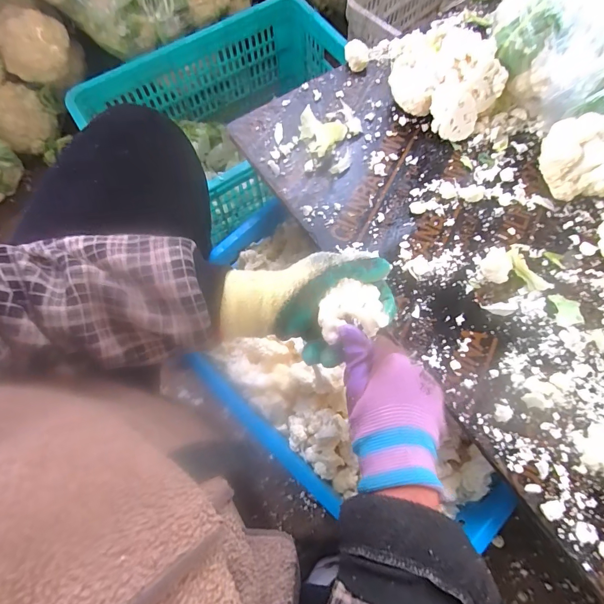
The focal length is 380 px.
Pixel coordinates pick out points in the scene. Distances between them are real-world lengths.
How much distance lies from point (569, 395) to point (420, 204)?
0.932ft

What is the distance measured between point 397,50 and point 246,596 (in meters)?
0.71

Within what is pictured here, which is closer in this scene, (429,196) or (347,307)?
(347,307)

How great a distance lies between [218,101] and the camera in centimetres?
95.0

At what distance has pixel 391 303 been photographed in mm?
376

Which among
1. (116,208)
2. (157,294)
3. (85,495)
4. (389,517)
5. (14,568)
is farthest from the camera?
(116,208)

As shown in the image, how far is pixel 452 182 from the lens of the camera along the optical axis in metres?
0.51

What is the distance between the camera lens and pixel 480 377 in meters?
0.42

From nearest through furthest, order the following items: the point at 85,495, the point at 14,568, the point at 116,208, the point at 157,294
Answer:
1. the point at 14,568
2. the point at 85,495
3. the point at 157,294
4. the point at 116,208

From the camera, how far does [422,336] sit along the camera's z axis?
44.1cm

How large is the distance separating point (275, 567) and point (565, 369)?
0.37 meters

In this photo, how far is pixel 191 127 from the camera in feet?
2.83

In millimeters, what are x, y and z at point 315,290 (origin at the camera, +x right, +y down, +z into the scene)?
(12, -11, 335)

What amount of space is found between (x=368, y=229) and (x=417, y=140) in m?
0.17

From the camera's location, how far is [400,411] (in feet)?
0.97

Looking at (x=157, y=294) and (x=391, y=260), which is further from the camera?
(x=391, y=260)

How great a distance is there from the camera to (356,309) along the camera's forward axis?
0.35m

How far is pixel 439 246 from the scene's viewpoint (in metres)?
0.48

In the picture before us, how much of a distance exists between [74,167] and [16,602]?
343 millimetres

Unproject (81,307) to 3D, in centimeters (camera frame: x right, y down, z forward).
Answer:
(-17.0, 0.4, 29.2)

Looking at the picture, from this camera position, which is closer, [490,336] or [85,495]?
[85,495]

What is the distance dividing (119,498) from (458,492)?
457mm

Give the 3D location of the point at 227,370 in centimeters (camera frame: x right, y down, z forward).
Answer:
(-10.9, 9.9, 54.9)
